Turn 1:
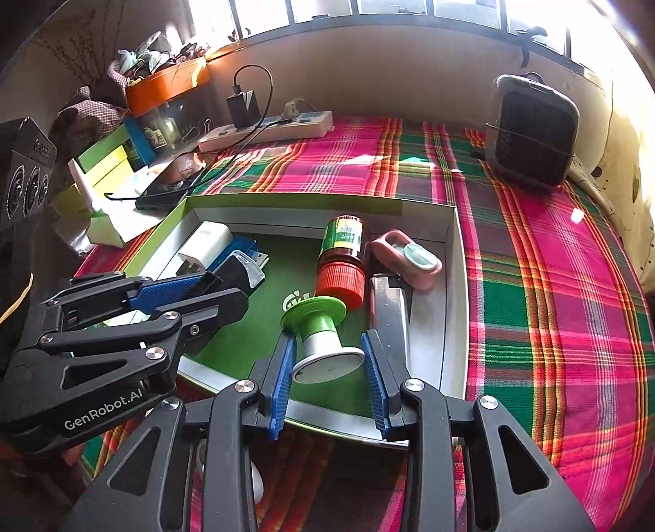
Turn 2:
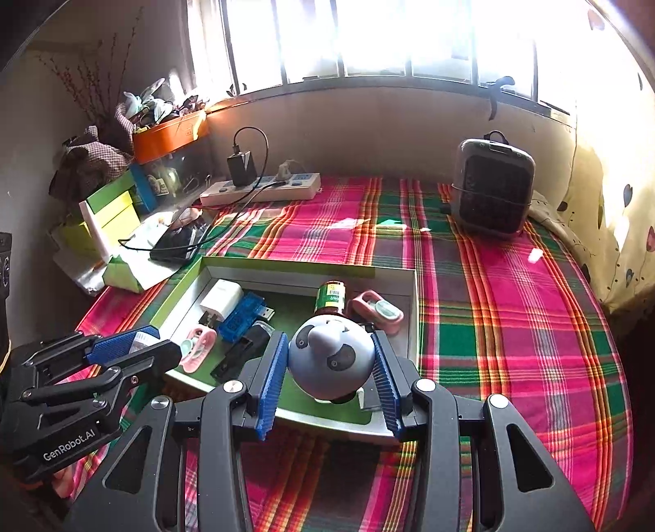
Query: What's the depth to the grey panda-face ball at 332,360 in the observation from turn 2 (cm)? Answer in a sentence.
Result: I'd estimate 10.2cm.
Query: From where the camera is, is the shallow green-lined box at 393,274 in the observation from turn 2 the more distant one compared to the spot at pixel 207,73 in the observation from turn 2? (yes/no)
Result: No.
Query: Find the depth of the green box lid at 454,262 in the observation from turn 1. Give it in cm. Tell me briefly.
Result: Around 14.0cm.
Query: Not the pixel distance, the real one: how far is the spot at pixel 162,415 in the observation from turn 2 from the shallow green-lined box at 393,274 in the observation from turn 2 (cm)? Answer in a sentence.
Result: The distance is about 20.8cm.
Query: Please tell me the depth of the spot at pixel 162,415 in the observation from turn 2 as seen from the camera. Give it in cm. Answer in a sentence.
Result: The depth is 5.7cm.
